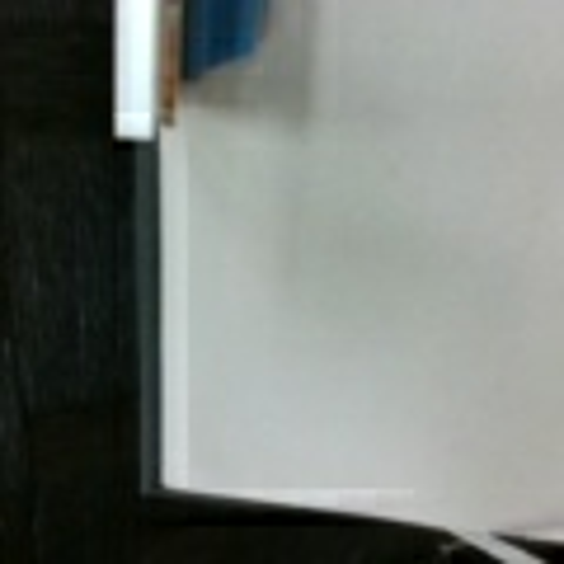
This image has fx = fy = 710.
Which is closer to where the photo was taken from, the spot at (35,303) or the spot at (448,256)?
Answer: spot at (448,256)
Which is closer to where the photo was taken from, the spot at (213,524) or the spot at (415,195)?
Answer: spot at (415,195)
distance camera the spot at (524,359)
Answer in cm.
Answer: 16.1
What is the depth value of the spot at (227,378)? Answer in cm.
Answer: 17.0
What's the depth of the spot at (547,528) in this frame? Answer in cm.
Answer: 17.8
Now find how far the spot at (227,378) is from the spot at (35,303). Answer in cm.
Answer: 7.4
